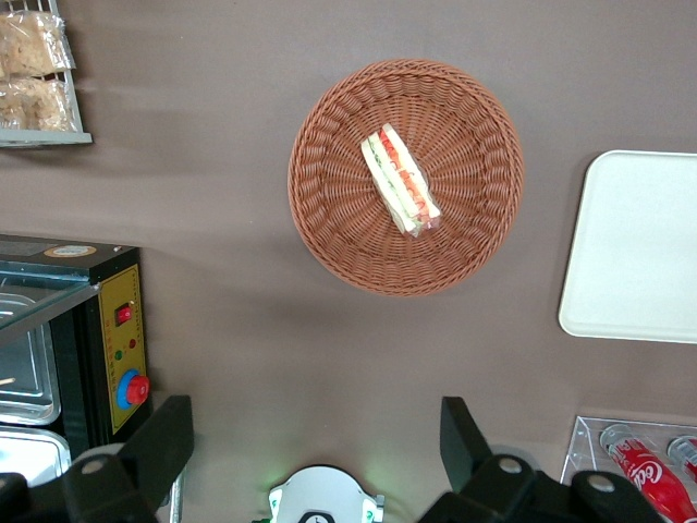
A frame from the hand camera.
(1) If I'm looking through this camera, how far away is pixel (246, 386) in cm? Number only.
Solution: 69.0
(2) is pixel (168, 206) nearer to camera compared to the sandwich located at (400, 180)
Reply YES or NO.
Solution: NO
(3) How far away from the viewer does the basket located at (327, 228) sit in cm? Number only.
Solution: 58.2
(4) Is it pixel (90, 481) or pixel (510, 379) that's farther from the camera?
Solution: pixel (510, 379)
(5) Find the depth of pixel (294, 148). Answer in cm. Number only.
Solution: 52.4
